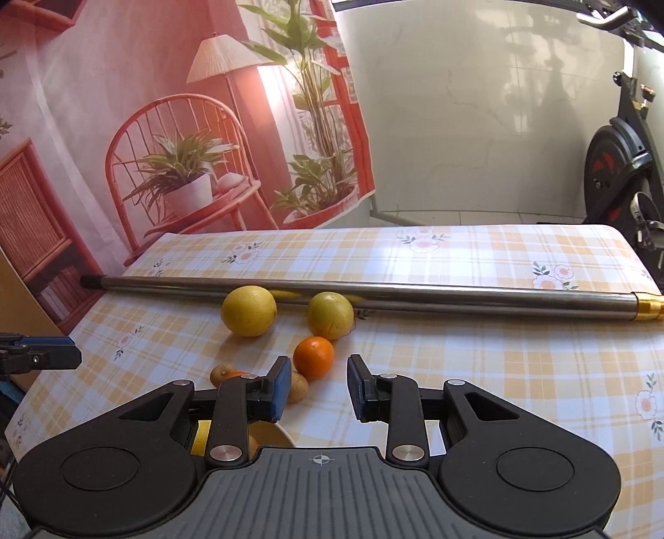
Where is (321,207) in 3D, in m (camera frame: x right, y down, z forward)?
(0.015, -0.294, 1.074)

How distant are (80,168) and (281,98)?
612mm

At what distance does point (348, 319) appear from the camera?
28.7cm

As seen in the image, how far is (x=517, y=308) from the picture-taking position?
24.8 centimetres

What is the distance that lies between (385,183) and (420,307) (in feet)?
3.763

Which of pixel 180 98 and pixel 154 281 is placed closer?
pixel 154 281

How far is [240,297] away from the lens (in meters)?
0.312

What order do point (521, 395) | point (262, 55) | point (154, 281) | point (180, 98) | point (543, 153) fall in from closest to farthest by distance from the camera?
point (521, 395), point (154, 281), point (180, 98), point (262, 55), point (543, 153)

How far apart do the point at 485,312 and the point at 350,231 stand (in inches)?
10.17

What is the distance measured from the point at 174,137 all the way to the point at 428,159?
0.989m

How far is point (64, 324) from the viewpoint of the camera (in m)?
0.627

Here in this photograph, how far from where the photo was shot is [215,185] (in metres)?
0.800

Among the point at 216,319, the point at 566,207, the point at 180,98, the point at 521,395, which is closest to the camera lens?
the point at 521,395

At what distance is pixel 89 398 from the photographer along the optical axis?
31.6 centimetres

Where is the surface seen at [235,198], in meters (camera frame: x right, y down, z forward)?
(-0.237, -0.266, 0.854)

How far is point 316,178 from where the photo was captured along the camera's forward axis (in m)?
1.018

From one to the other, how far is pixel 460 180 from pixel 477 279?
108.7 centimetres

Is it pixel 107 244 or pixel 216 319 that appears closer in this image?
pixel 216 319

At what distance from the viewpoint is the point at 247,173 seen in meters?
0.855

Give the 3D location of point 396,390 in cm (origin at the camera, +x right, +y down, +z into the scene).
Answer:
(2.4, 3.0, 8.9)

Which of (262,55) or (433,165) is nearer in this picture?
(262,55)

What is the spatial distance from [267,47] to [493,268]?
0.875 m

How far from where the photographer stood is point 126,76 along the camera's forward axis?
51.3 cm
